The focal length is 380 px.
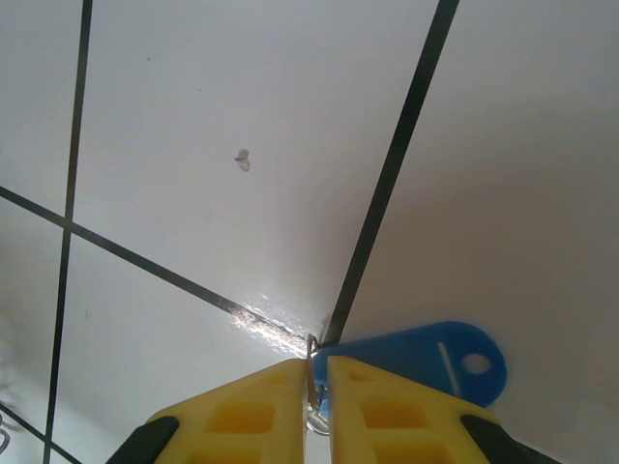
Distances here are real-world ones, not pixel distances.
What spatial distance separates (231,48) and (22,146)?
0.297 feet

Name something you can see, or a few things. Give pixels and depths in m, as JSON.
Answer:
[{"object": "blue plastic tag", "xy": [426, 362], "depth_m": 0.092}]

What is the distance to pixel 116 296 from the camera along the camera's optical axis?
0.130 m

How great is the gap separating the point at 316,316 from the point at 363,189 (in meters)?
0.036

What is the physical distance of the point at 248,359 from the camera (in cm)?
11.4

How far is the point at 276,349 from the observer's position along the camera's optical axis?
109 mm

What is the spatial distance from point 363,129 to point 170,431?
0.071 metres

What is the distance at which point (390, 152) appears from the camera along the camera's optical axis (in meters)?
0.087

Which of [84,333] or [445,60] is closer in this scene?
[445,60]

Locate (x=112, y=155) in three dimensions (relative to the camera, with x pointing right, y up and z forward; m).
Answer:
(-0.061, 0.025, 0.118)

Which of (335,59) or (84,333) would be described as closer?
(335,59)

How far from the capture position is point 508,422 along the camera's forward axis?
8.9cm

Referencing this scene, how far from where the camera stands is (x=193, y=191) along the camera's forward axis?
0.109m

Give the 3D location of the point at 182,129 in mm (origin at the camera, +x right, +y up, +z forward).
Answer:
(-36, 30, 107)

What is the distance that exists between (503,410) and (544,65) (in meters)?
0.075

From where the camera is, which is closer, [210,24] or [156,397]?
[210,24]

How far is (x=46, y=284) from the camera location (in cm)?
14.3

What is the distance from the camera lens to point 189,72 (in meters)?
0.103
